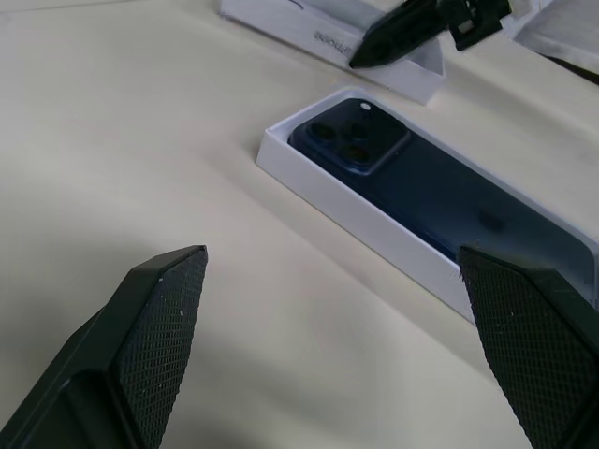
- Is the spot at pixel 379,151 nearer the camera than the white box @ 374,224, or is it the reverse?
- The white box @ 374,224
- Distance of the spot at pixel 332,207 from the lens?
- ~0.166 m
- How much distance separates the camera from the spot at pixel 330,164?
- ~0.167 m
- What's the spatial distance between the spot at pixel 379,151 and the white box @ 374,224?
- ~0.046 m
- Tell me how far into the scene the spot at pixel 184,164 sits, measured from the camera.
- ~0.163 m
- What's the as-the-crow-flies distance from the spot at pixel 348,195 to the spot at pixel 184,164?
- ~0.073 m
